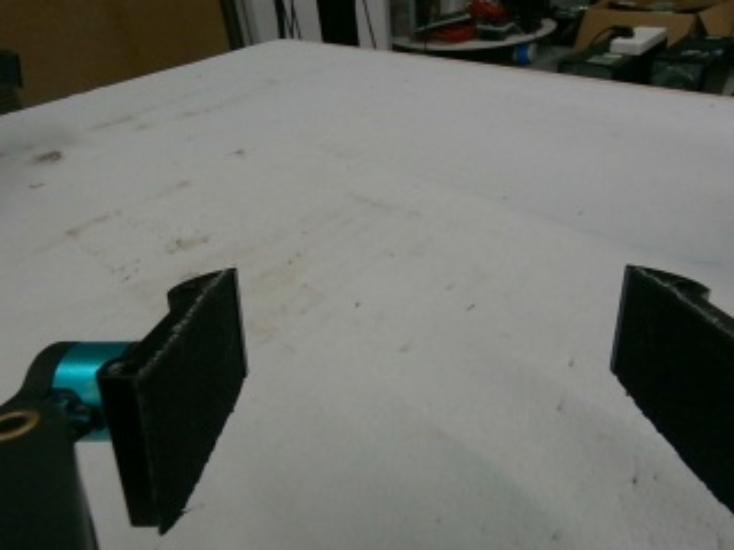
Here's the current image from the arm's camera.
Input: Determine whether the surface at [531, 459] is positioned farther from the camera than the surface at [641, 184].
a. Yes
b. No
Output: b
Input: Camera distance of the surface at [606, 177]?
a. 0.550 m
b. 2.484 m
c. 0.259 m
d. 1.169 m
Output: c
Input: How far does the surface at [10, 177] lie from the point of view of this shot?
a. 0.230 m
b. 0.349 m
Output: b
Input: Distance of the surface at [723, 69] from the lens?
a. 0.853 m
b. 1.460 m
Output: b
